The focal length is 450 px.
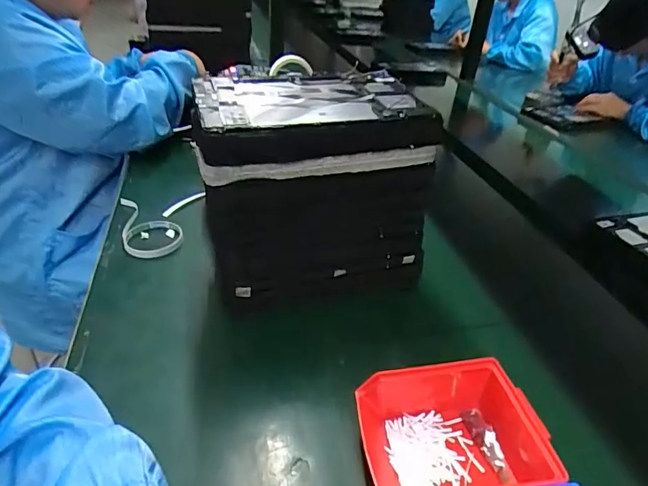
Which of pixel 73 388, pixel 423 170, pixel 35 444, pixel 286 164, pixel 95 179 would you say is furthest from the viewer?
pixel 95 179

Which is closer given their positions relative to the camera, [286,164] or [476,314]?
[286,164]

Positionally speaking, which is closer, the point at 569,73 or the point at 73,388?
the point at 73,388

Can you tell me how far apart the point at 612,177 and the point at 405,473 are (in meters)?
1.085

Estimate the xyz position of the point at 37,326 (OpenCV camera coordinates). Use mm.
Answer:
(-654, 191, 1036)

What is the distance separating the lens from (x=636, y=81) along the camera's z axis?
3.804 feet

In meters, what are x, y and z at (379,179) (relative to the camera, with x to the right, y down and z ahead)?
(0.060, -0.069, 0.494)

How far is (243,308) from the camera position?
0.526 m

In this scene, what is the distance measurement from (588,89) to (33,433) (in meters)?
1.496

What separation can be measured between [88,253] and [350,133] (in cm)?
72.4

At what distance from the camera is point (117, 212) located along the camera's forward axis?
789mm

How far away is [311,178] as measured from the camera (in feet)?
1.540

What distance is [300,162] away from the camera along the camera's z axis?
0.452m

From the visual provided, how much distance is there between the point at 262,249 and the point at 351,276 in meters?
0.117

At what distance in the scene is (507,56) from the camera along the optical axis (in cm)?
161.0

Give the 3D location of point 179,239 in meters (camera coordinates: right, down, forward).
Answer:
(-0.218, -0.006, 0.683)

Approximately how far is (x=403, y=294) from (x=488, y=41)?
1520 mm

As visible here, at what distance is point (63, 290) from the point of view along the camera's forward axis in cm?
92.1

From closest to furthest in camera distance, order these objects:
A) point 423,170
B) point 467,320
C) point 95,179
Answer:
point 423,170 → point 467,320 → point 95,179

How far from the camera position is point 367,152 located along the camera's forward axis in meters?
0.462

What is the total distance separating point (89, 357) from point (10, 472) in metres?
0.188

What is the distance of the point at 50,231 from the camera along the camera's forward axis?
3.013 feet
